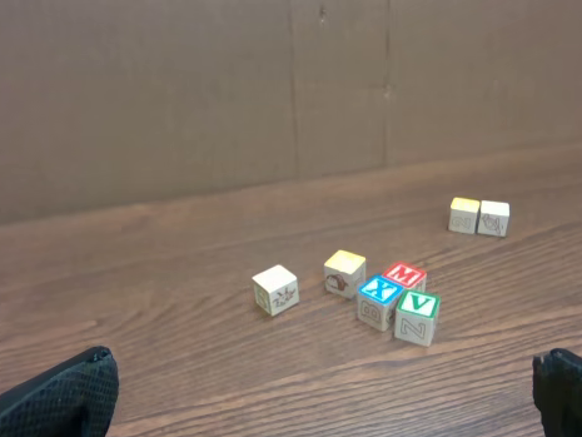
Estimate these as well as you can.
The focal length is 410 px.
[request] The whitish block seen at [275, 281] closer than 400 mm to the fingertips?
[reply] yes
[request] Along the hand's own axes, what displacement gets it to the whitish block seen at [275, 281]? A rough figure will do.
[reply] left: 42 mm; down: 131 mm; forward: 233 mm
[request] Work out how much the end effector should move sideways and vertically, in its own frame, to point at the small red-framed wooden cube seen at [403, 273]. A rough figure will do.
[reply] right: 72 mm; down: 126 mm
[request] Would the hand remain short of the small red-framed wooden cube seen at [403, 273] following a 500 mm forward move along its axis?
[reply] no
